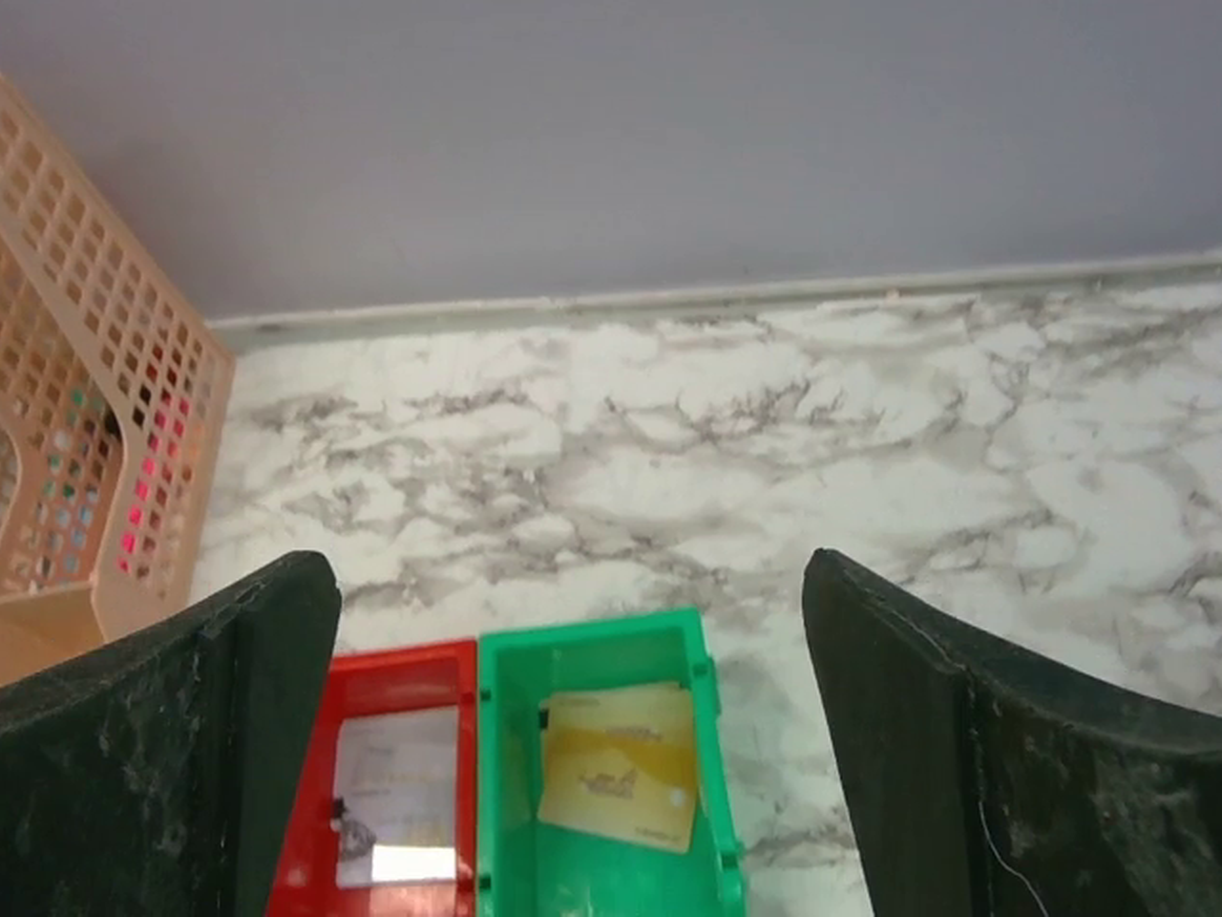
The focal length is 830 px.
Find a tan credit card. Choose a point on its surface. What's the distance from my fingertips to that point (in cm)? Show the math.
Where the fingertips would meet: pixel (565, 569), depth ≈ 14.9 cm
Tan credit card: pixel (621, 782), depth ≈ 46.3 cm
Ahead = object depth - fingertip depth = 46.3 - 14.9 = 31.4 cm
Right of the fingertips ≈ 2.0 cm
Down from the fingertips ≈ 16.0 cm
Total distance = √(ahead² + right² + down²) = √(31.4² + 2.0² + 16.0²) = 35.3 cm
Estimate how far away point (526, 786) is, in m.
0.446
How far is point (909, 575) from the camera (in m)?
0.505
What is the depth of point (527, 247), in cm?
65.4
